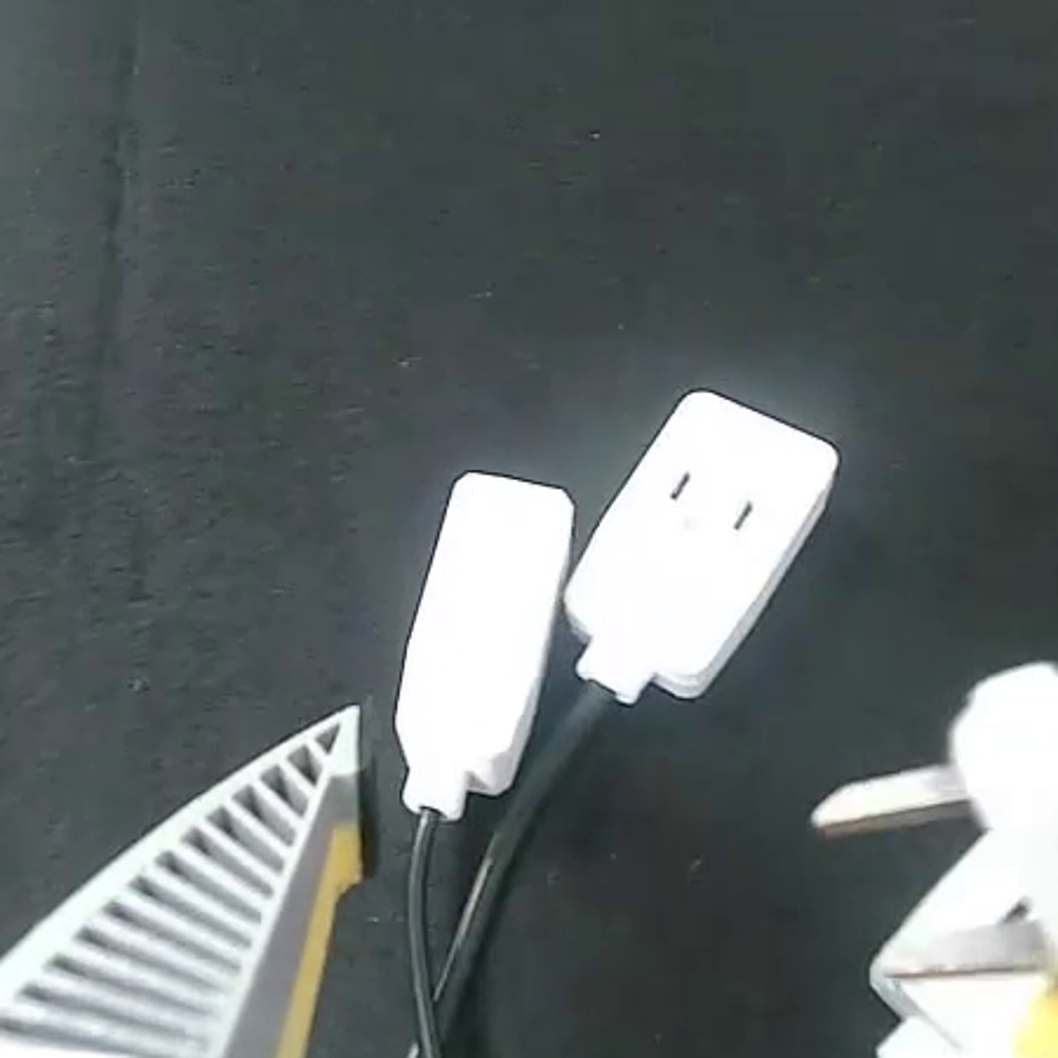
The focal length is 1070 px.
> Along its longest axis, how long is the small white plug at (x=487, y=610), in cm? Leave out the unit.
5.9
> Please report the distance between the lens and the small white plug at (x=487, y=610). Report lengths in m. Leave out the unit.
0.180
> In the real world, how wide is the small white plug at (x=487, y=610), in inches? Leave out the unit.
0.9
